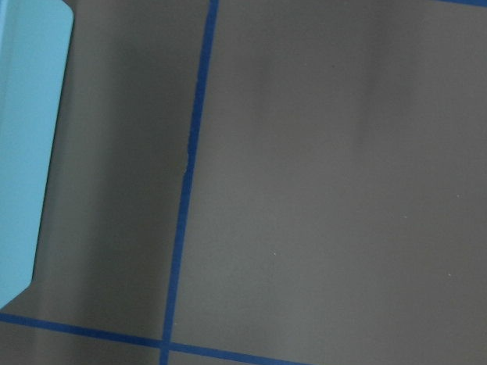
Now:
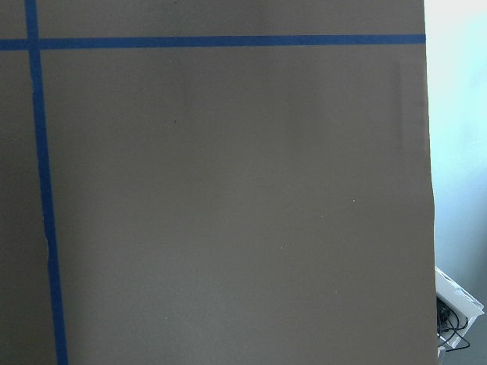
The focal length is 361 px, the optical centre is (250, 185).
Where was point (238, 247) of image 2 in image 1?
[344, 197]
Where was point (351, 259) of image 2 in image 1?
[457, 237]
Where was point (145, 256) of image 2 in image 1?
[253, 185]
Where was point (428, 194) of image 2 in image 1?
out of view
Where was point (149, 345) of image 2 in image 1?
[239, 267]
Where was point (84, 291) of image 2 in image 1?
[192, 203]
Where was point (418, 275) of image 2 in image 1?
out of view
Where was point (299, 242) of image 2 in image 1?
[407, 206]
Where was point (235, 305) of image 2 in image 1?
[327, 252]
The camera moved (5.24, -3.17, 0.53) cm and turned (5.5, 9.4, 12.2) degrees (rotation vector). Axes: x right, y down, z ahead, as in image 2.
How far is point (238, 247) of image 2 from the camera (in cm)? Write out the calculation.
Same point in image 1: (344, 197)
Lens distortion: small
Corrected for the turn = (344, 197) rotated by (-5.5, -9.4, -12.2) degrees = (288, 217)
Disparity in x = 288 - 238 = 50 px
Pixels from centre = 288 - 250 = 38 px
Depth = (focal length * move right - pixels from centre * move ahead) / disparity = (361 * 5.24 - 38 * 0.53) / 50 = (1891.64 - 20.14) / 50 = 1871.5 / 50 = 37.4 cm
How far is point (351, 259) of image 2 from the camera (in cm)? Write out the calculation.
Same point in image 1: (457, 237)
Lens distortion: small
Corrected for the turn = (457, 237) rotated by (-5.5, -9.4, -12.2) degrees = (396, 231)
Disparity in x = 396 - 351 = 45 px
Pixels from centre = 396 - 250 = 146 px
Depth = (focal length * move right - pixels from centre * move ahead) / disparity = (361 * 5.24 - 146 * 0.53) / 45 = (1891.64 - 77.38) / 45 = 1814.26 / 45 = 40.3 cm
